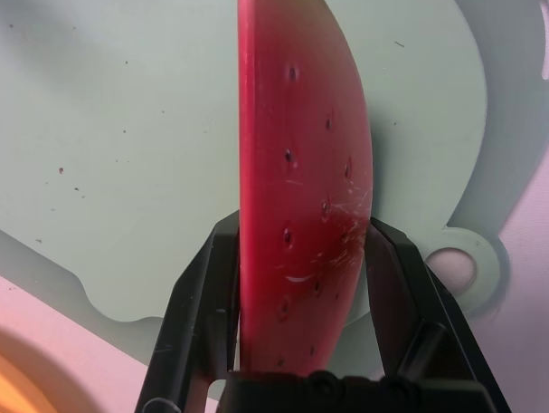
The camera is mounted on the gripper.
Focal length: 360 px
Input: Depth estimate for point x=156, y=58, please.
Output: The camera is 0.145 meters from point x=156, y=58.
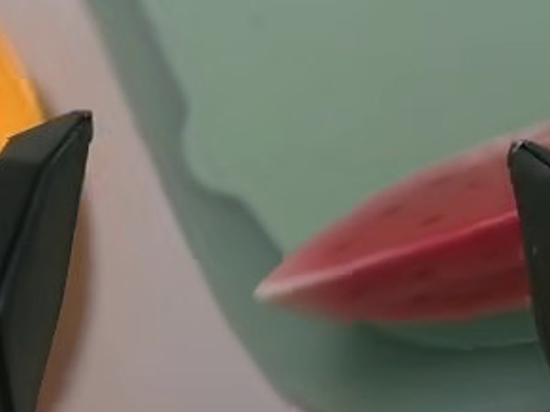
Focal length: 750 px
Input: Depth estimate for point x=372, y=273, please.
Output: The camera is 0.165 meters from point x=372, y=273.
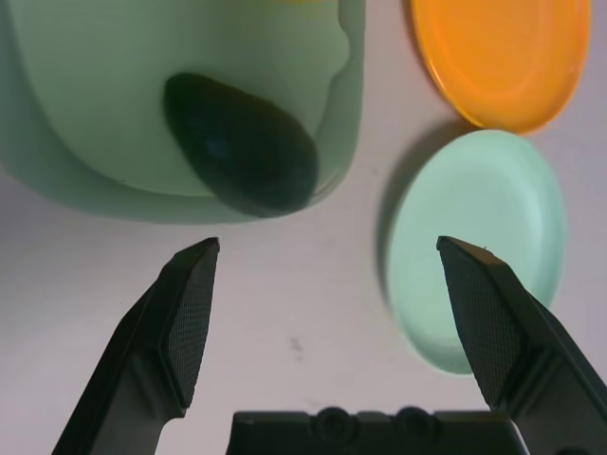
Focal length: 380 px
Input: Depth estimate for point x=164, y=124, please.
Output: The camera is 0.206 meters from point x=164, y=124.
